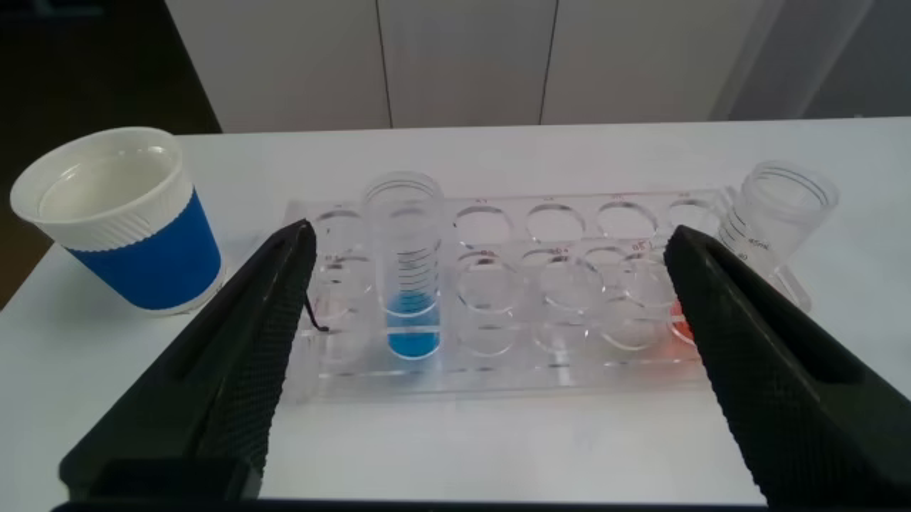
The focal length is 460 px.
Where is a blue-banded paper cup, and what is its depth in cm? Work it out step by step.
Pixel: (106, 192)
Opposite edges: (81, 138), (146, 309)
Apparent size = sqrt((146 - 81)^2 + (309 - 138)^2) = 183 px
Real size ≈ 10.0 cm
Depth = focal length * real size / apparent size = 460 * 10.0 / 183 = 25.1 cm
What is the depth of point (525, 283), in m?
0.214
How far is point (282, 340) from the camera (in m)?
0.095
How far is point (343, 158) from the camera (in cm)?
37.9
